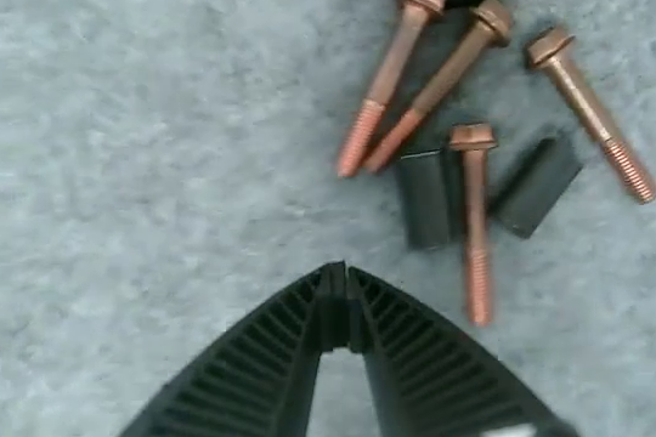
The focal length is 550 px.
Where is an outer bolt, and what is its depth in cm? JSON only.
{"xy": [474, 140], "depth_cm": 19.3}
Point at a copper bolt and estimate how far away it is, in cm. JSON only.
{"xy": [547, 51], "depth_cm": 19.4}
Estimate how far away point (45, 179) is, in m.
0.20
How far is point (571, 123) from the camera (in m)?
0.21
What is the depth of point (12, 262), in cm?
20.1
